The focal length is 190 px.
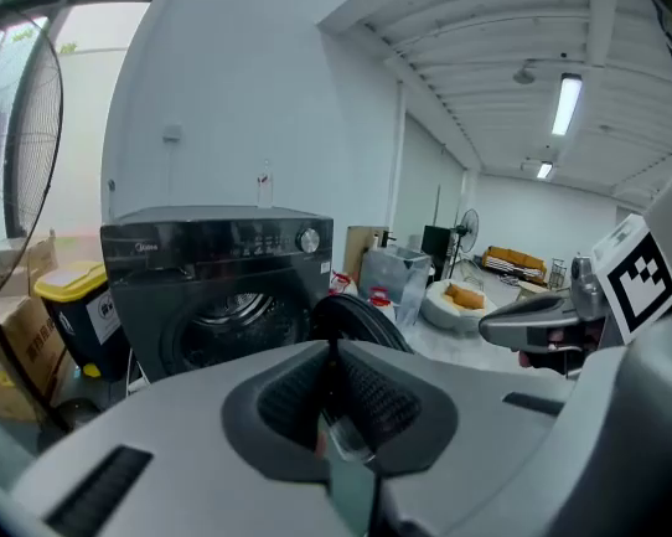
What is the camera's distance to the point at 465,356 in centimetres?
164.9

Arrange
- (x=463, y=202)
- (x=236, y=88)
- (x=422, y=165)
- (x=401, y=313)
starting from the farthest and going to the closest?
(x=463, y=202), (x=422, y=165), (x=401, y=313), (x=236, y=88)

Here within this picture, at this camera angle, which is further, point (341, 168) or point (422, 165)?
point (422, 165)

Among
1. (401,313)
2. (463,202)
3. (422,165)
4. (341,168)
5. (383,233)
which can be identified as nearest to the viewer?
(341,168)

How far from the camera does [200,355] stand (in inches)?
20.73

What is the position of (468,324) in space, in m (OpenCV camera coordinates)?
(1.513, 0.672, 1.893)

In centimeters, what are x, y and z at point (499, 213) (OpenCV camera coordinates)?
(493.6, -152.8, 446.3)

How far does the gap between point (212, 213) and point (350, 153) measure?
57.63 inches

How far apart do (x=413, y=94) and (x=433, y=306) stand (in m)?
2.748

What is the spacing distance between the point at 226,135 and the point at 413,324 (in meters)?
2.415

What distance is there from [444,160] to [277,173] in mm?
3685

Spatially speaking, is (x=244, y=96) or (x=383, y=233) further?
(x=383, y=233)

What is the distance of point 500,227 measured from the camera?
4522mm

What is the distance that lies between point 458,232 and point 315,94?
323.3 centimetres

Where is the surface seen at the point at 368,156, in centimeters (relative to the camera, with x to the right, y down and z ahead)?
(33.2, -110.5, 165.3)

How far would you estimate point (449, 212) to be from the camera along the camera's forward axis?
402.9cm

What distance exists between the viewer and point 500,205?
14.362 feet

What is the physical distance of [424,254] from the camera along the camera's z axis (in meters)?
1.896

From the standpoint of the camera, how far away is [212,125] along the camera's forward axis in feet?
2.597

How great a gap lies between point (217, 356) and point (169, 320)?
0.278 metres

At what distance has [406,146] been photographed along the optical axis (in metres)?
2.212

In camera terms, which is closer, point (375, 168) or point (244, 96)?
point (244, 96)

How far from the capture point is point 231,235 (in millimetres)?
398
